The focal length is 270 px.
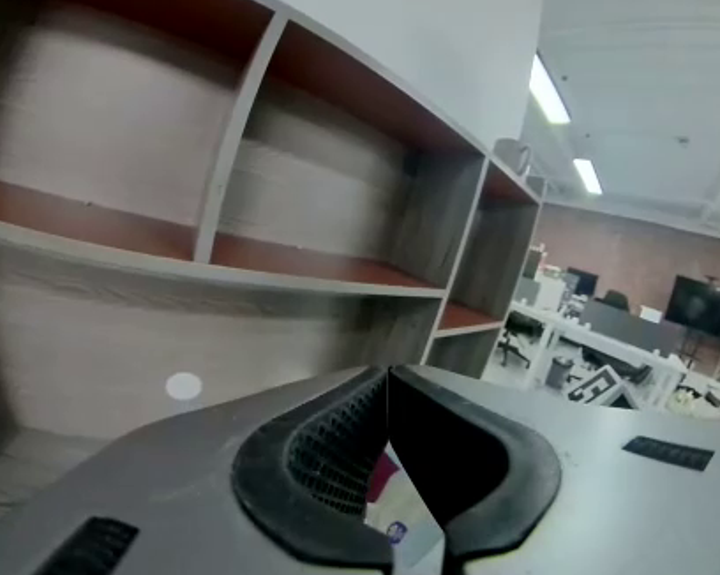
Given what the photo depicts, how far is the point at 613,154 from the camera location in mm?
2170

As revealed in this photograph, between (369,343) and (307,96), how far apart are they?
423 mm

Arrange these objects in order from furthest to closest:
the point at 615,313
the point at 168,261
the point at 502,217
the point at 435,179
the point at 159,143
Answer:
the point at 615,313 > the point at 502,217 > the point at 435,179 > the point at 159,143 > the point at 168,261

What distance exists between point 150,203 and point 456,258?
389 millimetres

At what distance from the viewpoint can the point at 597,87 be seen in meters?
1.37

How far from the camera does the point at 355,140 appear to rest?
1.138 feet

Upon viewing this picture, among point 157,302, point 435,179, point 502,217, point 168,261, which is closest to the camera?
point 168,261

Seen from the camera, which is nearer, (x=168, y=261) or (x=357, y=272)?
(x=168, y=261)

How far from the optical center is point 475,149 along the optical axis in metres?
0.31

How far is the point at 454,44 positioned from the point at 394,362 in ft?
1.97

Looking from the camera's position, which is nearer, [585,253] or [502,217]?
[502,217]

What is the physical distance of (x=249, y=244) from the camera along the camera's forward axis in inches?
11.50

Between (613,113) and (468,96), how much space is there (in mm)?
2766

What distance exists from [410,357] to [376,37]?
0.50m

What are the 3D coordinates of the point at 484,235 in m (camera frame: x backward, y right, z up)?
(-0.574, 0.290, 0.115)

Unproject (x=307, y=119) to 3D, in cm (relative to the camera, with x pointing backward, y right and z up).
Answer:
(-30.0, -7.1, 21.6)

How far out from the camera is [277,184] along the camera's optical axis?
31.7 centimetres

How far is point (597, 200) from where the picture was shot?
10.549ft

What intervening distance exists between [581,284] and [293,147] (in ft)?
15.80

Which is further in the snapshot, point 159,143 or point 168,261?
point 159,143

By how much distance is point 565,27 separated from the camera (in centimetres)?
97.0

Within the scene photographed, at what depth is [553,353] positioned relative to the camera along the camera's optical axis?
9.375 feet

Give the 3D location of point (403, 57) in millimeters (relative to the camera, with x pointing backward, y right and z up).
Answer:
(-322, 65, 363)
